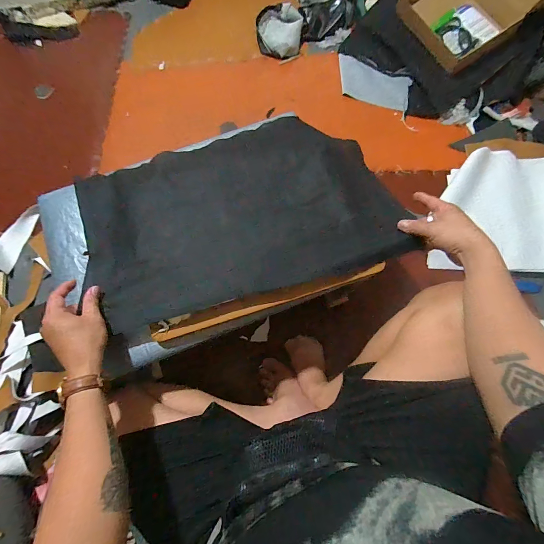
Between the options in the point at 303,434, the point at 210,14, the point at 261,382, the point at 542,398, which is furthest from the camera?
the point at 210,14

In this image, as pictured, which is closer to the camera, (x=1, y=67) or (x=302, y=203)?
(x=302, y=203)

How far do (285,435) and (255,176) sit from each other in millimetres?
419

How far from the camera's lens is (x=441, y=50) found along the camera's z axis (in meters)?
0.88

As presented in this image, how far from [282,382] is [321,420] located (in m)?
0.28

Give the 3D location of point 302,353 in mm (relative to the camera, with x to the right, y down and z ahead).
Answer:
(70, 192, 700)

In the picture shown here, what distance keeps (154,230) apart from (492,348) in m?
0.54

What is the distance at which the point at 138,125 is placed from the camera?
896 millimetres

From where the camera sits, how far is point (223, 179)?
0.55 meters

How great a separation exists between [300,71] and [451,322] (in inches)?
37.13

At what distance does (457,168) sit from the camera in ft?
2.81

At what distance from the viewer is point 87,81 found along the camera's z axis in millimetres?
1205

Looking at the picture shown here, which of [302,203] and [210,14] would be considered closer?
[302,203]

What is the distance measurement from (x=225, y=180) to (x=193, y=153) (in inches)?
4.42

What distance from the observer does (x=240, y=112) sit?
3.147 ft

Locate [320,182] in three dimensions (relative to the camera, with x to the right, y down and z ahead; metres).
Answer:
(0.093, -0.170, 0.568)

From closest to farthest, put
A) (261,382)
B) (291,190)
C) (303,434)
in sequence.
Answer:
(303,434)
(291,190)
(261,382)

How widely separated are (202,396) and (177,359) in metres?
0.09

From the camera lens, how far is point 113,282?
51.3 centimetres

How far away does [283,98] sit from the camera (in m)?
0.98

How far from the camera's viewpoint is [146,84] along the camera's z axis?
1.00 m

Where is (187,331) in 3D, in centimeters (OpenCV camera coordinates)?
(-14.3, 10.1, 50.3)

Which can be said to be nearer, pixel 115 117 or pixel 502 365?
pixel 502 365
